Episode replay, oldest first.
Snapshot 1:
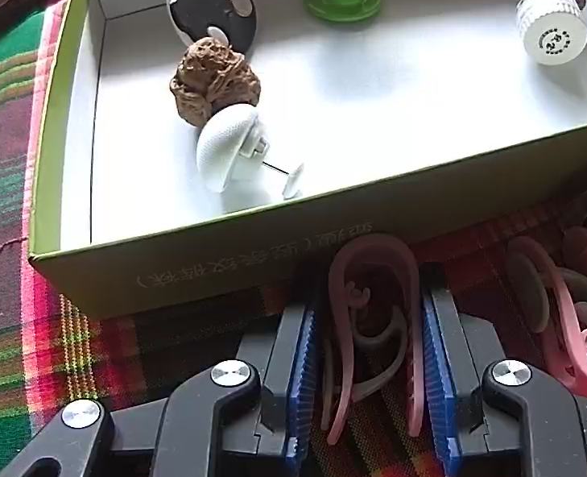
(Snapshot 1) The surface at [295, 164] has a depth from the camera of 15.3 cm.
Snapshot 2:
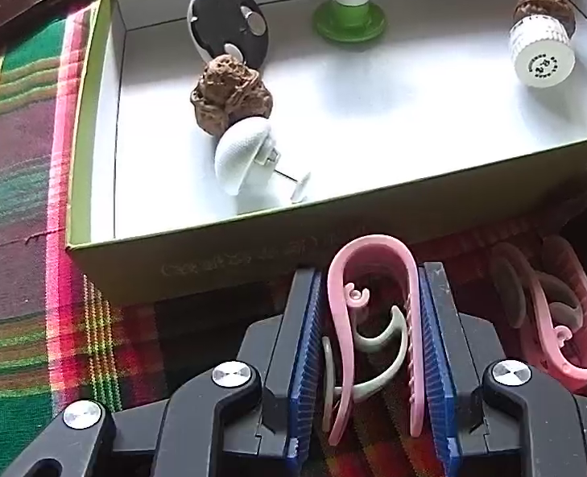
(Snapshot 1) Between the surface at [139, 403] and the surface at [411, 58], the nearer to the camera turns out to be the surface at [139, 403].
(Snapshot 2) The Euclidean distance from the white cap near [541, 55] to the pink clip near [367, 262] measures 12.2 cm.
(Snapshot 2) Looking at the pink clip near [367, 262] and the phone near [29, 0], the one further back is the phone.
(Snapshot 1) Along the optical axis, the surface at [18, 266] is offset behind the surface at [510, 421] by 7.5 cm.
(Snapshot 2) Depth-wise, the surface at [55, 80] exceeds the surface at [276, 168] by 3.8 cm.
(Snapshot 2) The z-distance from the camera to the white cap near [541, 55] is 17.1 cm.
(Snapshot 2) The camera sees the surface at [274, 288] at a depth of 15.1 cm.
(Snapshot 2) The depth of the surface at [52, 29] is 23.1 cm.
